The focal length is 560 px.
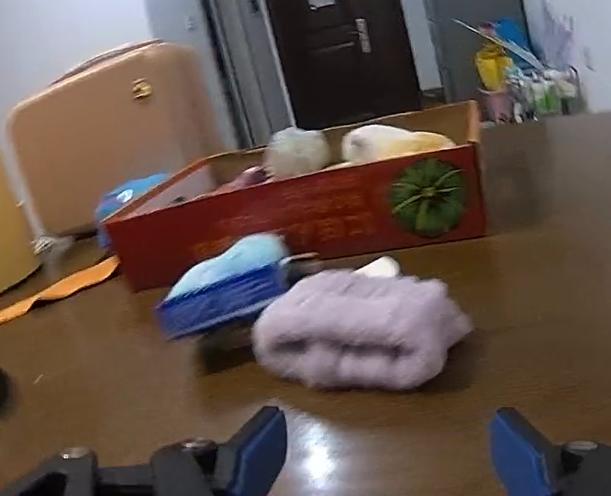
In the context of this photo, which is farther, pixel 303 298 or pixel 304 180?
pixel 304 180

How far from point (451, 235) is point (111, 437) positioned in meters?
0.269

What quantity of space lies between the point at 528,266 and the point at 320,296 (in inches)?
5.66

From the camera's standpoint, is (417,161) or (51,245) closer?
(417,161)

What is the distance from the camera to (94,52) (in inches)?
113.86

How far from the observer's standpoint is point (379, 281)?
281 millimetres

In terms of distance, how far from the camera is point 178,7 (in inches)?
125.38

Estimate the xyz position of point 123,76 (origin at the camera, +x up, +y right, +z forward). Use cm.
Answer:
(23.6, -25.4, 71.4)

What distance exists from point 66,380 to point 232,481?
12.64 inches

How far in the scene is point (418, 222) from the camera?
0.400 m

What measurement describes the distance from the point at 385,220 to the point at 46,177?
0.606 metres

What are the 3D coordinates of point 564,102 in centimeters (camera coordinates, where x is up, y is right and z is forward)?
(58.9, 99.0, 196.4)

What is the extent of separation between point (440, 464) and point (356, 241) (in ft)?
0.779

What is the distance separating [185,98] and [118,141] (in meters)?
0.111

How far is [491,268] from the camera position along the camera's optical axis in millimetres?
345

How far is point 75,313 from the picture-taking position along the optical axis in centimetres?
49.6

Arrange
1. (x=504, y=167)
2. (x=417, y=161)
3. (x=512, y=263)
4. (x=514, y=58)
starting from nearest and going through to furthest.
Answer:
(x=512, y=263), (x=417, y=161), (x=504, y=167), (x=514, y=58)

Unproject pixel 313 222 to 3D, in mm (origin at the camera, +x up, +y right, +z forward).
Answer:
(19, 6, 422)

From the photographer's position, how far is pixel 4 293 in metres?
0.676

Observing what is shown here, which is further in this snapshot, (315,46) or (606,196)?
(315,46)

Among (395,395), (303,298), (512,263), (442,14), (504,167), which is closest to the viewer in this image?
(395,395)

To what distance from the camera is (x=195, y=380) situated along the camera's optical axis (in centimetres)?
31.6

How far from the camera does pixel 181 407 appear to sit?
0.294 m
